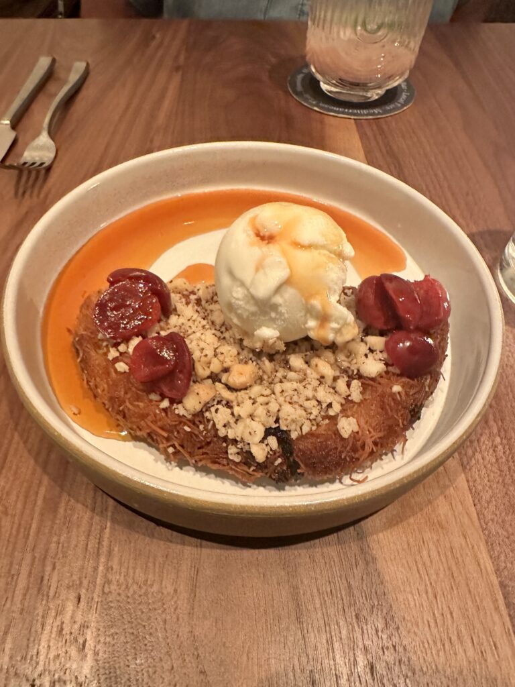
1. For my lab report, what is the width of the glazed cherry seen at x=163, y=365? Give it in centimetres.
Roughly 2.4cm.
2. Before I do anything, I need to know how wide the dessert seen at x=265, y=351 is. Give it in centimetres.
Roughly 15.3cm.
3. What is the length of the red cherry seen at x=178, y=373 at its widest or tallest, whichever is longer? Give it in centimetres.
Roughly 2.7cm.
4. The cork coaster seen at x=342, y=107: how long? Give it in centimetres.
Roughly 8.5cm.
